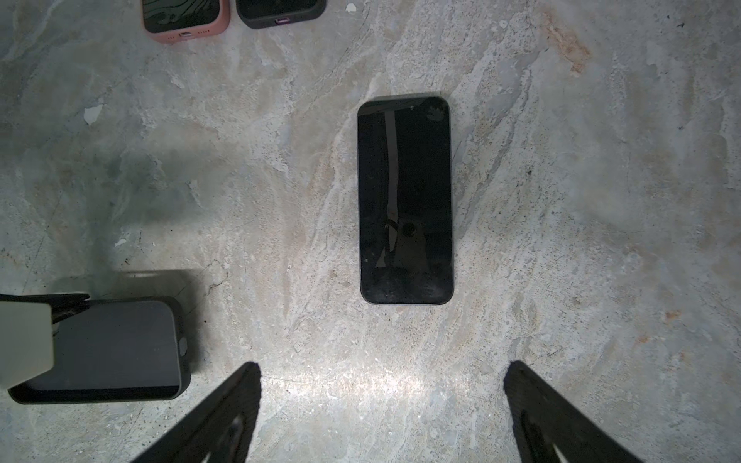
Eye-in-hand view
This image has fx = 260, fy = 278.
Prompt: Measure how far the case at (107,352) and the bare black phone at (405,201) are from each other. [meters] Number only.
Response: 0.279

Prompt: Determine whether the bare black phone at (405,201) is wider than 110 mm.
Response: no

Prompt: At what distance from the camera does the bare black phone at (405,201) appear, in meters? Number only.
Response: 0.197

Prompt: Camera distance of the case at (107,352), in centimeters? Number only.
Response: 22.2

